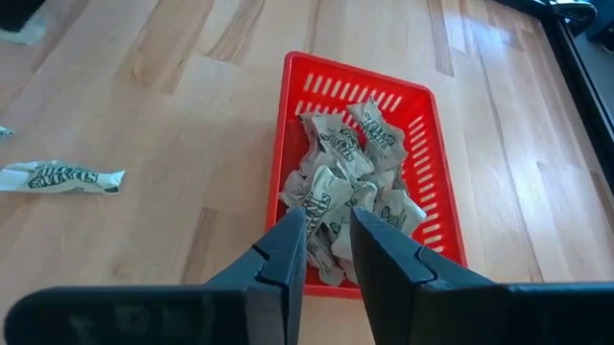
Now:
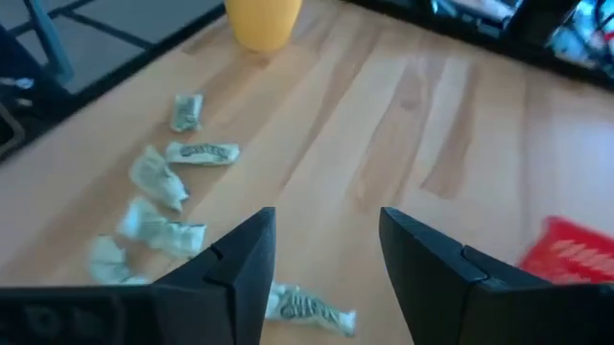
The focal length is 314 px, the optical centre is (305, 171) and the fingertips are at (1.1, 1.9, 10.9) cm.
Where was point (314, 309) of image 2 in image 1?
[68, 174]
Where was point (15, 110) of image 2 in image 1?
out of view
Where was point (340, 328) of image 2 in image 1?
[99, 185]
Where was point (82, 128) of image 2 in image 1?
out of view
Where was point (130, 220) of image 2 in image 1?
out of view
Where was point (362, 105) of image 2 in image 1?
out of view
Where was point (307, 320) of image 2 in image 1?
[60, 186]
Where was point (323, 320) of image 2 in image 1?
[79, 182]
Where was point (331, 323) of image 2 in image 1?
[89, 183]
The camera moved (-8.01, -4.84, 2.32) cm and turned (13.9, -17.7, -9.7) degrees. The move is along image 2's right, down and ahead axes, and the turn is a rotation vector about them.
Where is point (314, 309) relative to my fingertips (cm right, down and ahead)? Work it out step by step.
Same point in image 1: (68, 174)
Lens distortion: small
Without the rotation = (68, 174) rotated by (-13.9, 17.7, 9.7) degrees = (189, 218)
Parallax in x = 189 - 314 = -125 px
Pixels from centre = 189 - 305 = -116 px
Depth = (focal length × move right - pixels from centre × move ahead) / parallax = (314 × (-8.01) - (-116) × 2.32) / (-125) = (-2515.14 - (-269.12)) / (-125) = -2246.02 / (-125) = 18.0 cm
Right of the camera = (x - centre x) × depth / focal length = (314 - 305) × 18.0 / 314 = 0.5 cm
Down from the camera = (y - centre y) × depth / focal length = (309 - 171) × 18.0 / 314 = 7.9 cm
From the fingertips = (right, down, depth) - fingertips = (0.5, 7.9, 18.0) - (1.1, 1.9, 10.9) = (-0.6, 6.0, 7.1) cm
Is that point where the fingertips would close? no
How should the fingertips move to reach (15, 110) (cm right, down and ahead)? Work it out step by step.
Same point in image 1: out of view, so can't triangulate
Estimated depth ≈ 22.7 cm
Right of the camera ≈ -21.2 cm
Down from the camera ≈ -4.5 cm
From the fingertips = (right, down, depth) - fingertips = (-21.2, -4.5, 22.7) - (1.1, 1.9, 10.9) = (-22.3, -6.4, 11.8) cm
Is that point where the fingertips would close? no
